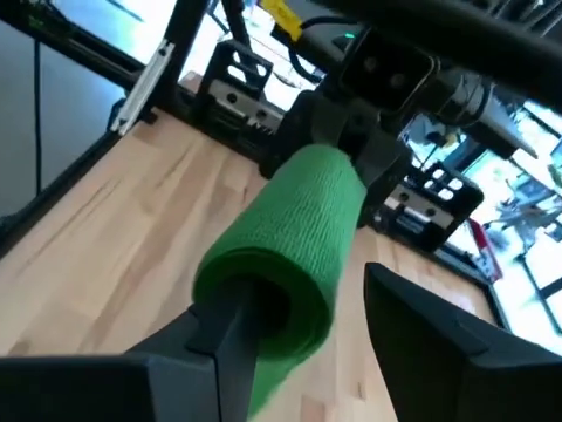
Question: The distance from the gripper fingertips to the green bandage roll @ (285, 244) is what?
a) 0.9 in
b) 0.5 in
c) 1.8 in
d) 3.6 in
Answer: a

